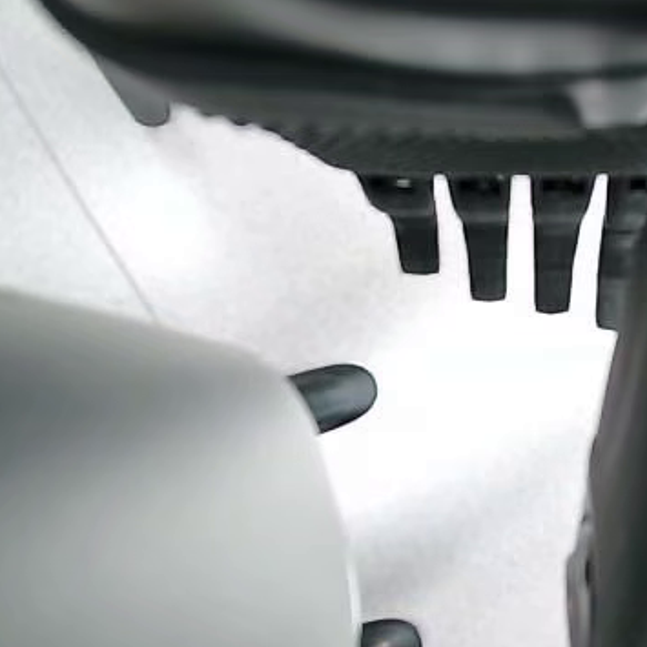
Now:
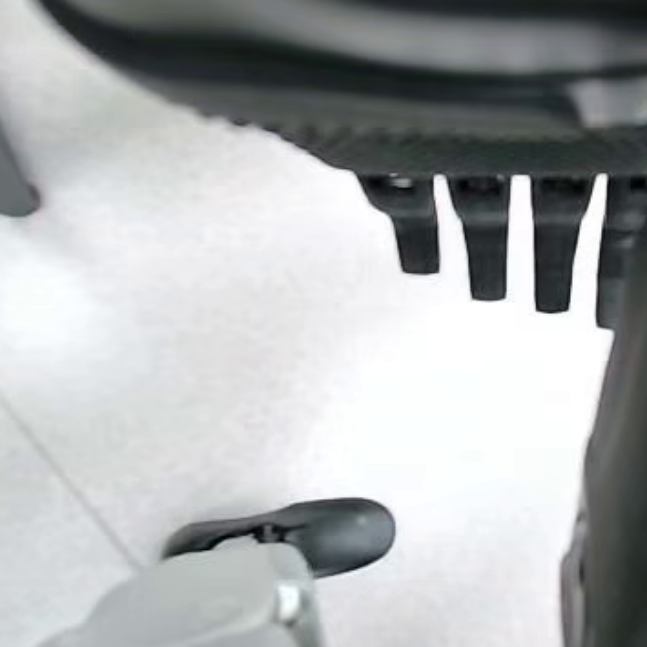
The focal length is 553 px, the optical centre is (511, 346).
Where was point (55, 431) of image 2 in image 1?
[155, 311]
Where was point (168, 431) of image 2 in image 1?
[247, 322]
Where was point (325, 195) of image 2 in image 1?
hidden
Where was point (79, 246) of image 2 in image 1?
[181, 154]
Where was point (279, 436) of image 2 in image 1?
[339, 338]
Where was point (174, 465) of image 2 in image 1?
[250, 352]
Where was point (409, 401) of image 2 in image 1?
[453, 321]
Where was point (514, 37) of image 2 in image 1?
on the gripper
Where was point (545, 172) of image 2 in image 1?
on the gripper
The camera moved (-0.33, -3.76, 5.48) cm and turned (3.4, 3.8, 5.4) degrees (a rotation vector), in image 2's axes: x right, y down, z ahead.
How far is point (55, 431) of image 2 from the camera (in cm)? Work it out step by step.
Match in image 1: (155, 311)
Lens distortion: small
With the camera's turn undone = (155, 311) rotated by (-3.4, -3.8, -5.4) degrees = (101, 380)
Parallax in y = 380 - 431 = -51 px
Pixels from centre = 380 - 346 = 34 px
Depth = (focal length · move down - pixels from centre · move ahead) / parallax = (553 · (-3.76) - 34 · 5.48) / (-51) = (-2079.28 - 186.32) / (-51) = -2265.6 / (-51) = 44.4 cm
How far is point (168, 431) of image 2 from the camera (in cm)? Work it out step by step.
Match in image 1: (247, 322)
Lens distortion: small
With the camera's turn undone = (247, 322) rotated by (-3.4, -3.8, -5.4) degrees = (201, 382)
Parallax in y = 382 - 431 = -49 px
Pixels from centre = 382 - 346 = 36 px
Depth = (focal length · move down - pixels from centre · move ahead) / parallax = (553 · (-3.76) - 36 · 5.48) / (-49) = (-2079.28 - 197.28) / (-49) = -2276.56 / (-49) = 46.5 cm
